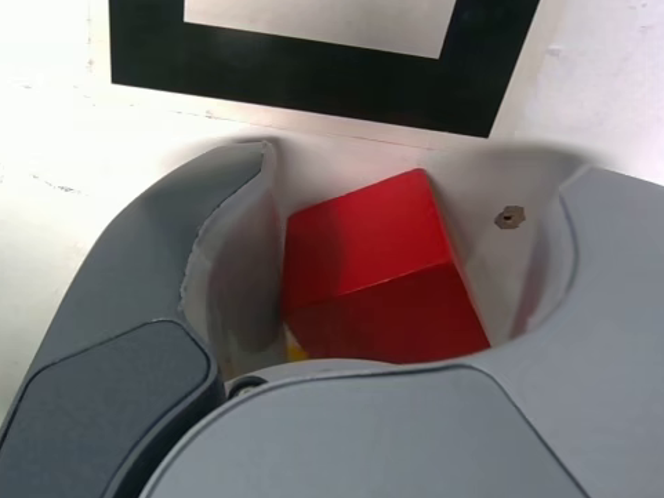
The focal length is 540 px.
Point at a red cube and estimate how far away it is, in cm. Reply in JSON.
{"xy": [383, 282], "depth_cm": 11.6}
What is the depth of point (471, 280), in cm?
16.1
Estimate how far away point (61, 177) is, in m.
0.154
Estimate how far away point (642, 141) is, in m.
0.134
